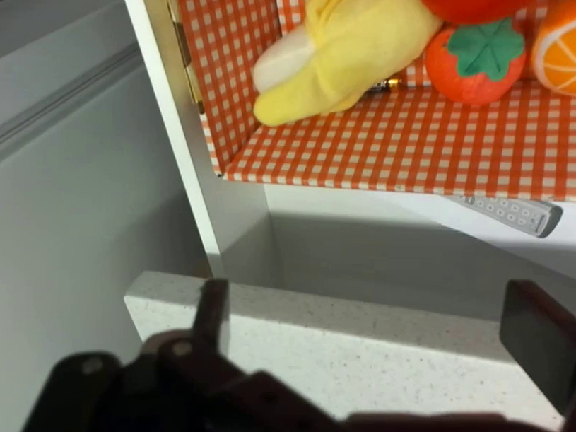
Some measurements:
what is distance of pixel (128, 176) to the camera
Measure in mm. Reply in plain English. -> Pixel (128, 176) is at a depth of 475 mm.
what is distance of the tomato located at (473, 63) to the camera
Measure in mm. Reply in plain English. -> The tomato located at (473, 63) is at a depth of 302 mm.
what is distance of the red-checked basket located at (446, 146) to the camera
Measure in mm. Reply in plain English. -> The red-checked basket located at (446, 146) is at a depth of 320 mm.
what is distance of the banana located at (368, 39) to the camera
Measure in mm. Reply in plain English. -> The banana located at (368, 39) is at a depth of 310 mm.
